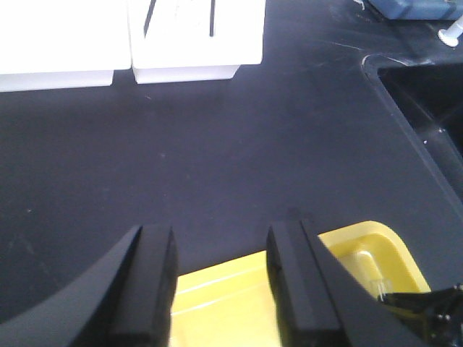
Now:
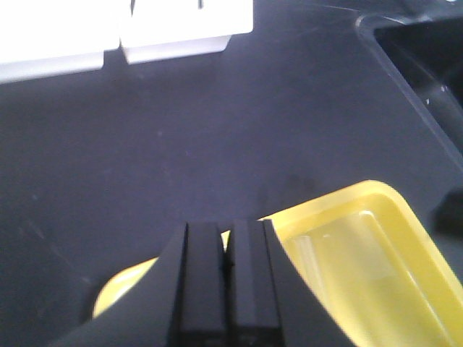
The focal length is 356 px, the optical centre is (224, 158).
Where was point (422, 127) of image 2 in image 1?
[423, 169]
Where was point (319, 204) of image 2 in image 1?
hidden
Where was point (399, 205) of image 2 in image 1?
[398, 248]
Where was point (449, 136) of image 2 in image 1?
[449, 181]
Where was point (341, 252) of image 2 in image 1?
hidden
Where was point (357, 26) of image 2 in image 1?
[362, 64]
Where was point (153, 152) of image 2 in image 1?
[153, 174]
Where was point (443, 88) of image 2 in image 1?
[440, 129]
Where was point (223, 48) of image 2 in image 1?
[231, 77]
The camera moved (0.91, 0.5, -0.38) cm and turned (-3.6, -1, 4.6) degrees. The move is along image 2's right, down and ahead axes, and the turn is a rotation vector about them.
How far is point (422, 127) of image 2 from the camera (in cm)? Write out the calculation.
Same point in image 1: (423, 169)
Lens distortion: small
Without the rotation = (423, 169) rotated by (3.6, 1, -4.6) degrees = (431, 130)
Parallax in x = 431 − 422 = 9 px, too small to triangulate
Estimated depth ≈ 50.8 cm
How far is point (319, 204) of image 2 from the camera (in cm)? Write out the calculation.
Same point in image 1: hidden, so can't triangulate
Estimated depth ≈ 36.8 cm
